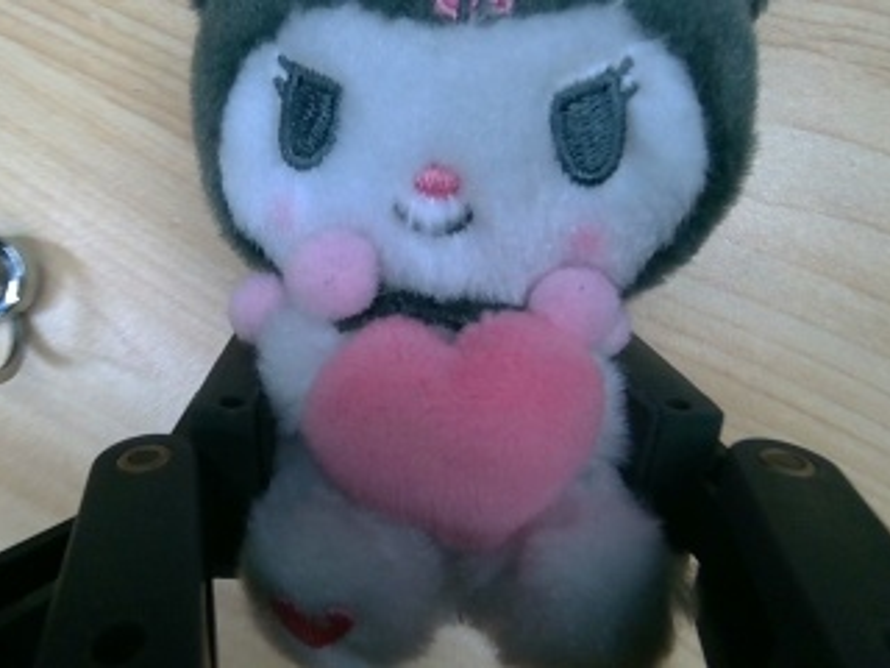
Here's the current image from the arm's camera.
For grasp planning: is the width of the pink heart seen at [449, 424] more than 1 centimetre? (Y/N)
Y
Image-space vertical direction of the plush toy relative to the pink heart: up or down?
up
